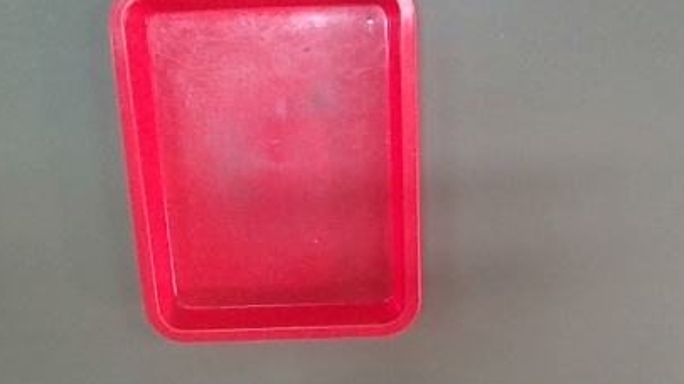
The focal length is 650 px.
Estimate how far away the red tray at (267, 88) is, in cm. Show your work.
Physical span ≈ 26.3 cm
Edges: (128, 162), (417, 153)
Apparent span = √((417 - 128)² + (162 - 153)²) = 289 px
Depth = focal length · physical span / apparent span = 650 · 26.3 / 289 = 59.2 cm
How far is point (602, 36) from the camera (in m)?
0.585
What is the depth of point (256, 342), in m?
0.664
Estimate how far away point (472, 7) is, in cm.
58.0
